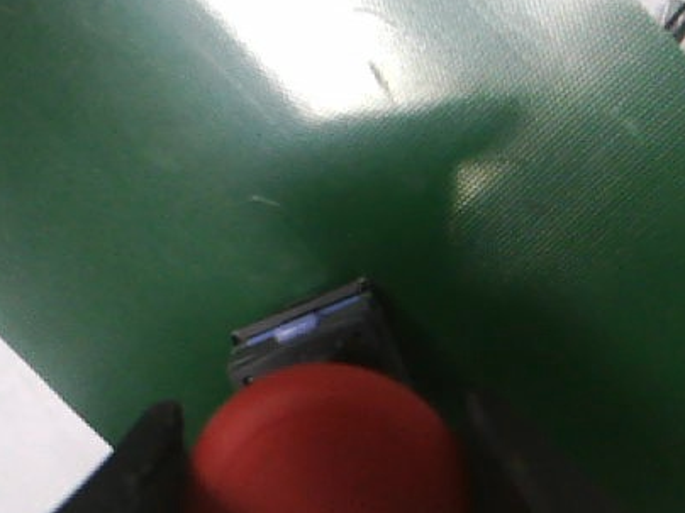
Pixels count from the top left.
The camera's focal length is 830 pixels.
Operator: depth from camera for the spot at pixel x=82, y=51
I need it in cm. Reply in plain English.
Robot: Maybe 17.9 centimeters.
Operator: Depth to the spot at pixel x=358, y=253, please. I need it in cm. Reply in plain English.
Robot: Roughly 18.1 centimeters.
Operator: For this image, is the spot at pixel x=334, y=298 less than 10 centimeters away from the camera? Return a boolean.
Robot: False
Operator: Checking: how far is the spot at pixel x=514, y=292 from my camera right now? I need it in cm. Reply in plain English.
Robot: About 18.0 centimeters from the camera.
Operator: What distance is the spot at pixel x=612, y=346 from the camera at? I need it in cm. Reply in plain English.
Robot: About 18.0 centimeters from the camera.
